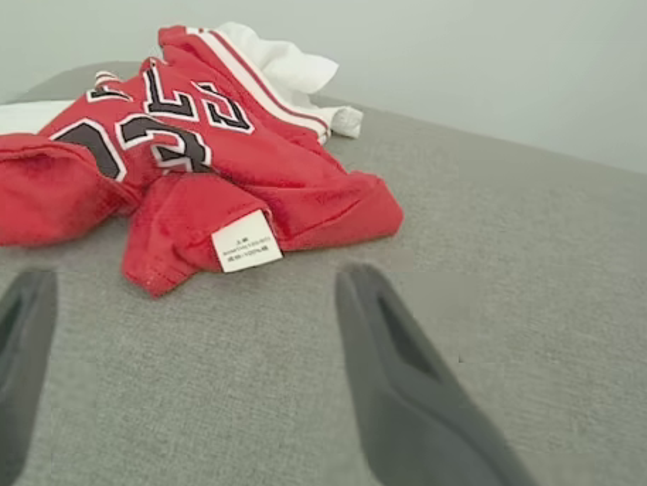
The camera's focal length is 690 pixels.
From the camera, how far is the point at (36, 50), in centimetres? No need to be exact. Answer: About 74 centimetres.
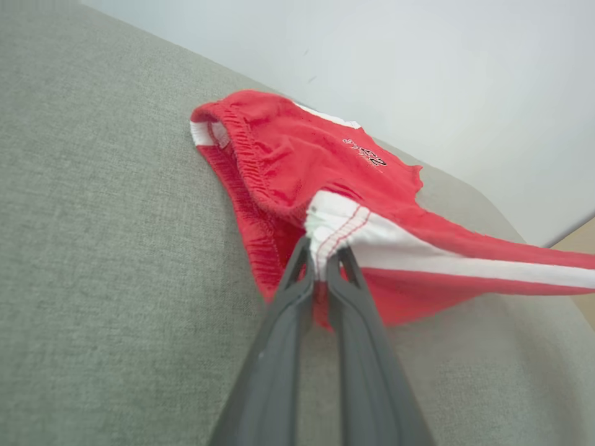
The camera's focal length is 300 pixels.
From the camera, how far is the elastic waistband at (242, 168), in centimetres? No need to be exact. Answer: About 20 centimetres.
